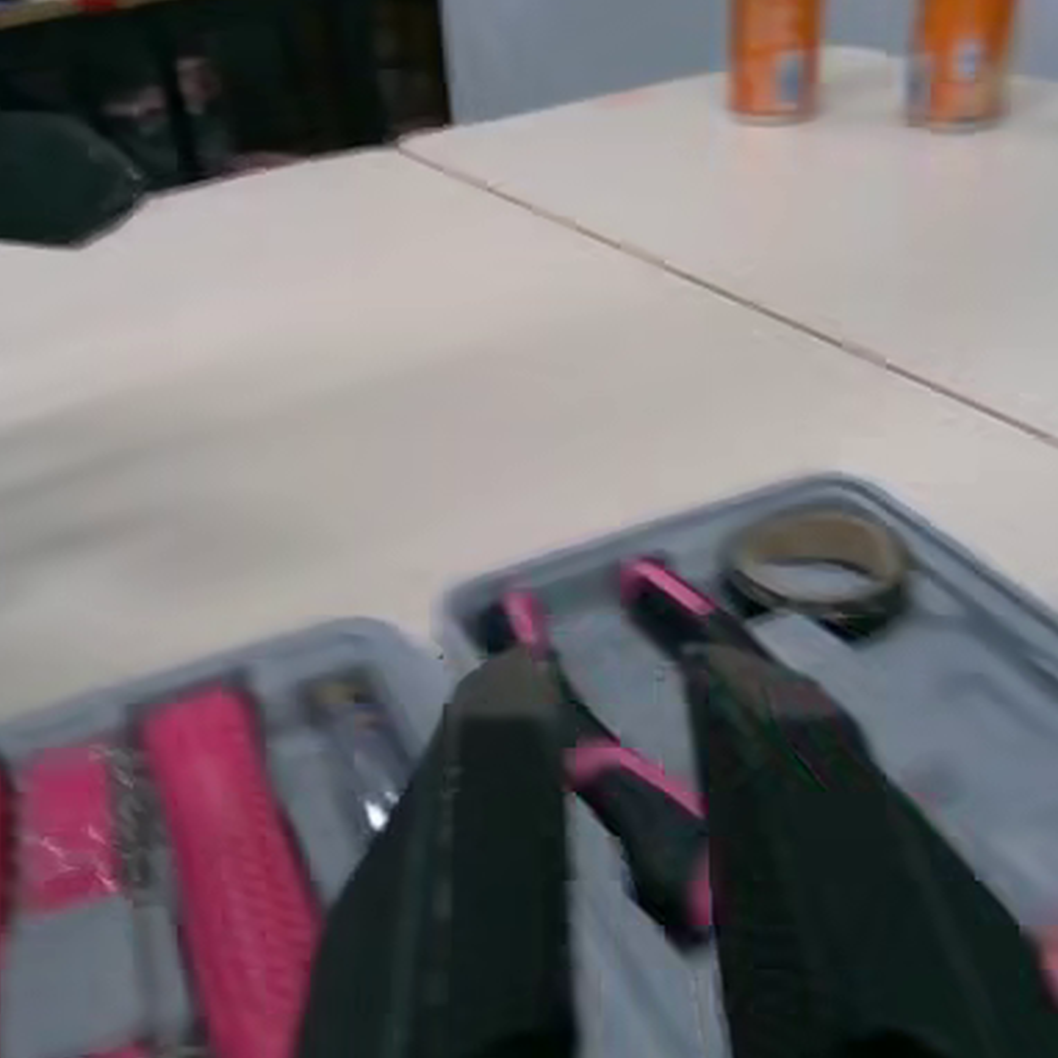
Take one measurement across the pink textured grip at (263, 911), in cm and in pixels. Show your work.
True size ≈ 2.3 cm
Endpoints: (185, 928), (315, 901)
Size in pixels = sqrt((315 - 185)^2 + (928 - 901)^2) = 133 px
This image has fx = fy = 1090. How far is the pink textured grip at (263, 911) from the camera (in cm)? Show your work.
Depth = focal length * true size / size in pixels = 1090 * 2.3 / 133 = 18.8 cm
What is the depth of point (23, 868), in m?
0.204
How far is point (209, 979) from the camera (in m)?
0.180
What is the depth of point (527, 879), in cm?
6.7
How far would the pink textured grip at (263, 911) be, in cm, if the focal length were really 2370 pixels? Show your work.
Depth = focal length * true size / size in pixels = 2370 * 2.3 / 133 = 41.0 cm
